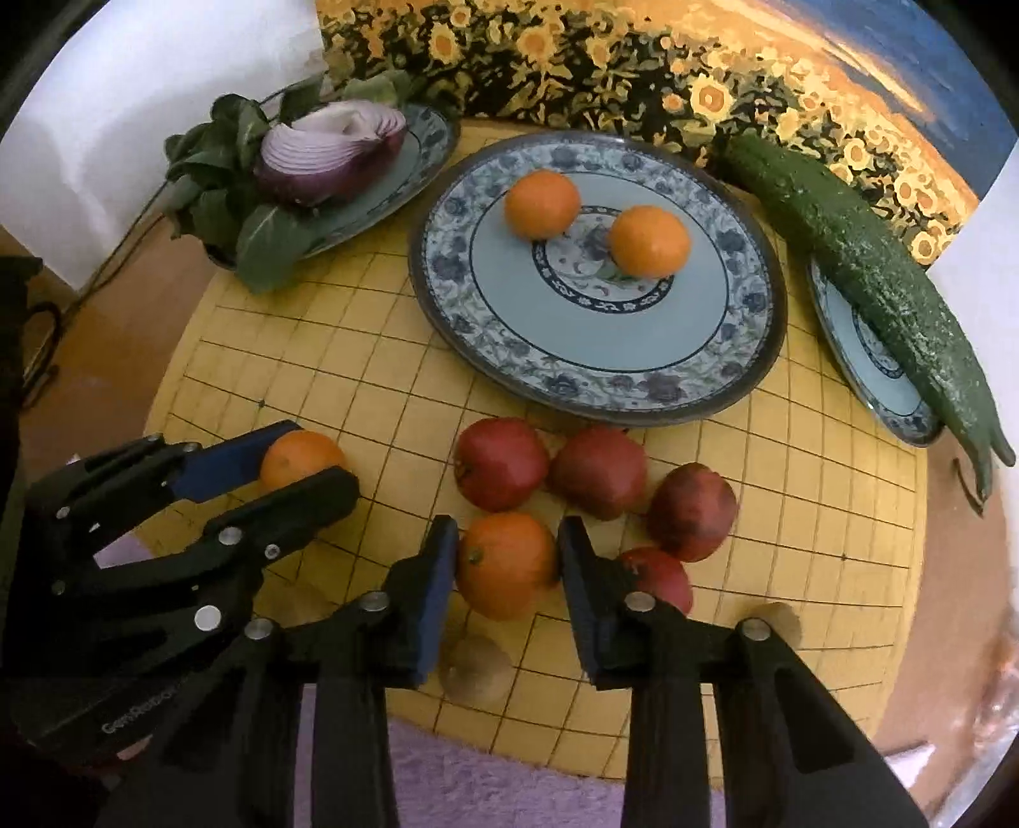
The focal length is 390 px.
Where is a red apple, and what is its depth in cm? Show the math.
Position in the image: (500, 461)
Edges: (454, 464), (548, 464)
Size in the image = 548 - 454 = 94 px
Physical size: about 3.0 cm
Distance = focal length * physical size / size in the image = 390 * 3.0 / 94 = 12.4 cm
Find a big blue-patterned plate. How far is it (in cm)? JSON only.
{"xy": [546, 317], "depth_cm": 15.7}
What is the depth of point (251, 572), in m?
0.08
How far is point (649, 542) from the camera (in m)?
0.14
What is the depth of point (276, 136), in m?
0.13
